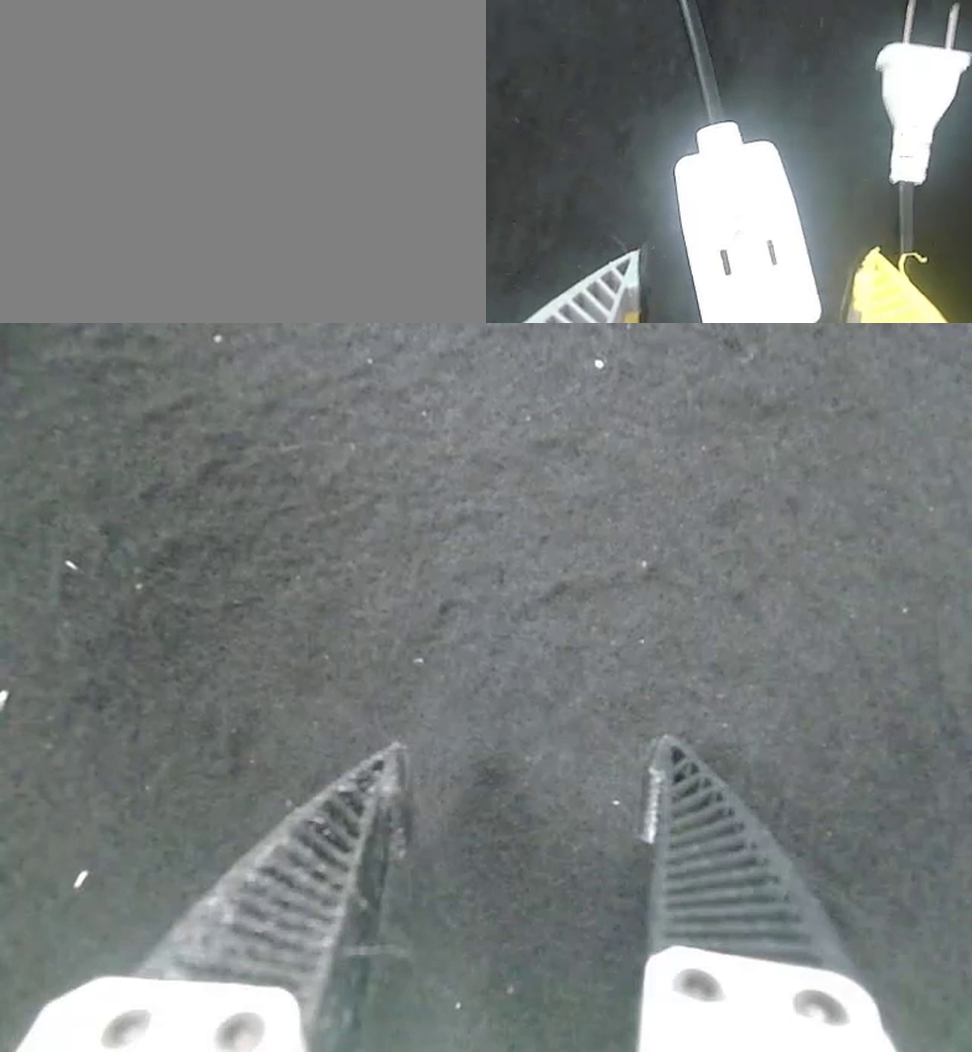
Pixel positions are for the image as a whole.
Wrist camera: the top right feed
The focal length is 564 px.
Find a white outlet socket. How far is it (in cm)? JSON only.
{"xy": [745, 250], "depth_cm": 13.8}
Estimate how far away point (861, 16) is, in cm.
17.3
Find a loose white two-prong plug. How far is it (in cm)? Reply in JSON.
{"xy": [921, 98], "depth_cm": 16.2}
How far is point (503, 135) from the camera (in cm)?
16.9
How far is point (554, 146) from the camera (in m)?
0.167
